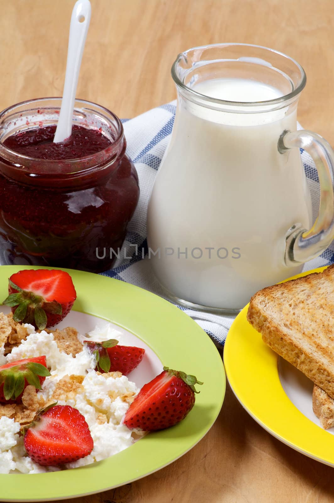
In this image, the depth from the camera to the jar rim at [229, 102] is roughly 52.3 cm.
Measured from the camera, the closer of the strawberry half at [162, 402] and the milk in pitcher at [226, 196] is the strawberry half.
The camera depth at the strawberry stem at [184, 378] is 48.2 cm.
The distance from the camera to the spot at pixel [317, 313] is 56.2 cm.
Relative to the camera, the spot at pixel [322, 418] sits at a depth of 50.2 cm.
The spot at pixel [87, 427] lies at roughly 46.8 cm from the camera.
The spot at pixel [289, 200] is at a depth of 57.3 cm.
